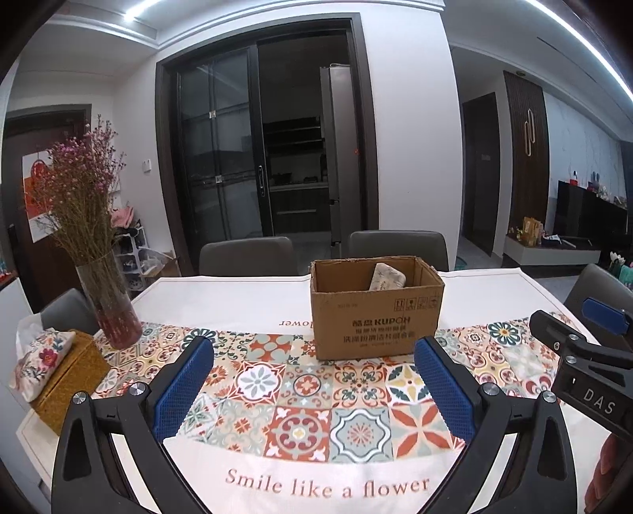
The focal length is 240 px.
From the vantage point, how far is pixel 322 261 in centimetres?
51.0

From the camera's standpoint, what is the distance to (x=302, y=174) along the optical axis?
11.526ft

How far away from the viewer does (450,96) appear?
1.076m

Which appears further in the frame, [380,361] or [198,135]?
[198,135]

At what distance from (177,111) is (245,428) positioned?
2.031 meters

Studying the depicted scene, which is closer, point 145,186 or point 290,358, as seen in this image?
point 290,358

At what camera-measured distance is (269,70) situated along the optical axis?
233.8 centimetres

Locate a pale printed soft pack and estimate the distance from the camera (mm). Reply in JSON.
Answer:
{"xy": [389, 276], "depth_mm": 495}

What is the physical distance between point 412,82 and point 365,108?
1.252 feet

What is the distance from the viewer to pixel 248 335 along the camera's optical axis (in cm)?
53.3

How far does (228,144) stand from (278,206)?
2.015m

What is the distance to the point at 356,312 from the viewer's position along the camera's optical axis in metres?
0.391

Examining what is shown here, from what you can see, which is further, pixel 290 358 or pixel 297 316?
pixel 297 316

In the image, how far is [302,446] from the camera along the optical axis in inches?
11.11

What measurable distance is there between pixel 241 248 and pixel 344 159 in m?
1.106

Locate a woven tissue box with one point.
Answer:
[65, 380]

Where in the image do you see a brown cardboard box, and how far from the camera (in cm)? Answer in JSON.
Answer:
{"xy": [376, 316], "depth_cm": 39.3}

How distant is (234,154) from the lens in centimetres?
150.7

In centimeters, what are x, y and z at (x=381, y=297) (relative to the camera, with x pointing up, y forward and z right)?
(-4.6, 37.8, 10.9)

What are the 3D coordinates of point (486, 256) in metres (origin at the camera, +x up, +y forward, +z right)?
(0.156, 2.531, 2.187)
